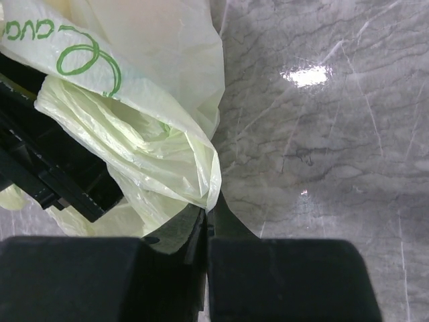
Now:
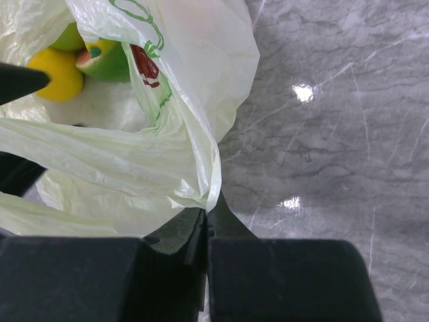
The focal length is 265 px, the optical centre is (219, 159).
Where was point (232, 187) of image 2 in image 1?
[232, 203]
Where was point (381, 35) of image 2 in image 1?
[372, 0]
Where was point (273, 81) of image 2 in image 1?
[256, 79]
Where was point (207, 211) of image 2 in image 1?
on the gripper
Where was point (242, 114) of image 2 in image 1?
[229, 121]
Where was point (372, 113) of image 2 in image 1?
[376, 97]
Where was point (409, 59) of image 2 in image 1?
[413, 22]
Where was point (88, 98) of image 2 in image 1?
hidden
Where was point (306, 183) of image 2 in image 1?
[312, 190]
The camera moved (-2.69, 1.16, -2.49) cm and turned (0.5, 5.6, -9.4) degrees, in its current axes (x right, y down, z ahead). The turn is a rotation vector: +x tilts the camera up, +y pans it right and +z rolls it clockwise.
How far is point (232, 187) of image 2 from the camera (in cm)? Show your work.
Same point in image 1: (232, 203)
Lens distortion: small
Without the rotation = (232, 203) rotated by (-0.5, -5.6, 9.4) degrees = (199, 205)
Parallax in x = 199 − 232 = -33 px
Pixels from centre = 199 − 219 = -20 px
Depth = (focal length × move right − pixels from centre × move ahead) / parallax = (265 × (-2.69) − (-20) × (-2.49)) / (-33) = (-712.85 − 49.8) / (-33) = -762.65 / (-33) = 23.1 cm
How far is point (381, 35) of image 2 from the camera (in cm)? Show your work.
Same point in image 1: (372, 0)
Lens distortion: small
Without the rotation = (372, 0) rotated by (-0.5, -5.6, 9.4) degrees = (361, 35)
Parallax in x = 361 − 381 = -20 px
Pixels from centre = 361 − 219 = 142 px
Depth = (focal length × move right − pixels from centre × move ahead) / parallax = (265 × (-2.69) − 142 × (-2.49)) / (-20) = (-712.85 − (-353.58)) / (-20) = -359.27 / (-20) = 18.0 cm
